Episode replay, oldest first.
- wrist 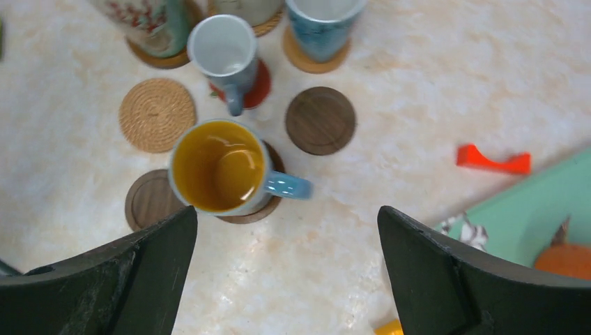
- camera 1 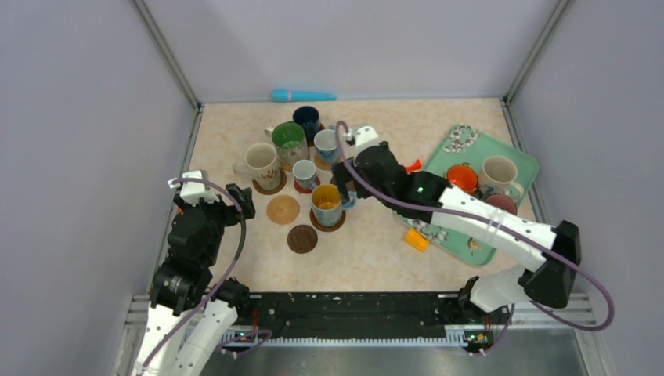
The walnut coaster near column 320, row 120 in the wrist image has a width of 8.9 cm.
